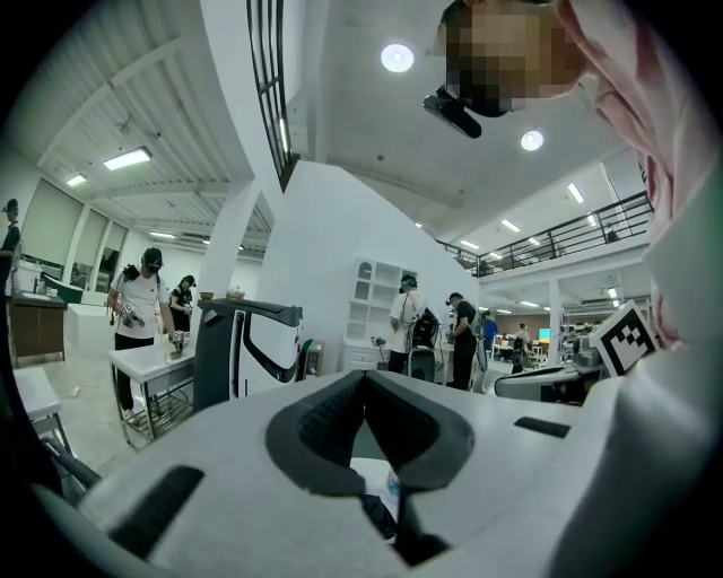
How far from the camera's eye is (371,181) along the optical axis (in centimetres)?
582.0

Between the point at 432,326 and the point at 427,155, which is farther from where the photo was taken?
the point at 427,155

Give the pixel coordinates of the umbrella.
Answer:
[381,519]

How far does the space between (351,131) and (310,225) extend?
147.47 inches

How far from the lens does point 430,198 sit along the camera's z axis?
5921mm

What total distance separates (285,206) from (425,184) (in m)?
5.238

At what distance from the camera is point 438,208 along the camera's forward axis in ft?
21.237

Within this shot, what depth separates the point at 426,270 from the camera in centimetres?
285.5

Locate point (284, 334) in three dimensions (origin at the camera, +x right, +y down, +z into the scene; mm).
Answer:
(-490, 299, 1016)

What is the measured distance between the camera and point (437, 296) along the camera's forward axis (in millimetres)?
2837

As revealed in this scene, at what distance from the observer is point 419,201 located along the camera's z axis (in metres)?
6.403

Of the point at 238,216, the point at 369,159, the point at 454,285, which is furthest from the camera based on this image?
the point at 369,159

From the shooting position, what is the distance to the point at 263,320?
960 mm

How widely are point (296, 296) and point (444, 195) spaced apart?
6496mm

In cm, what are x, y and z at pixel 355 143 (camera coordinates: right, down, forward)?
(-17.6, -438.3, 428.2)

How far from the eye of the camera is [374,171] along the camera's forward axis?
5306mm

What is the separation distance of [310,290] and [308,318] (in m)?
0.400

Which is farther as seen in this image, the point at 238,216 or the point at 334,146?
the point at 334,146
